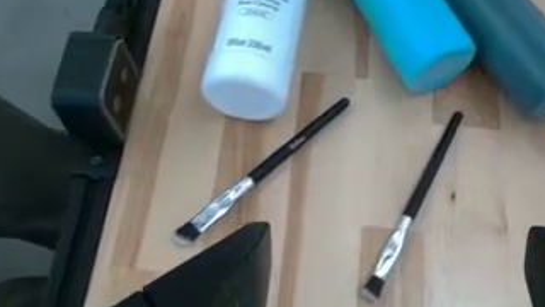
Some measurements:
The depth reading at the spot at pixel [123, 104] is thirty-two centimetres.
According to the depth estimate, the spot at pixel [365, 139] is thirty-four centimetres from the camera.
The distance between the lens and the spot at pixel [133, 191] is thirty-two centimetres.
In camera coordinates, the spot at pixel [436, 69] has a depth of thirty-three centimetres.
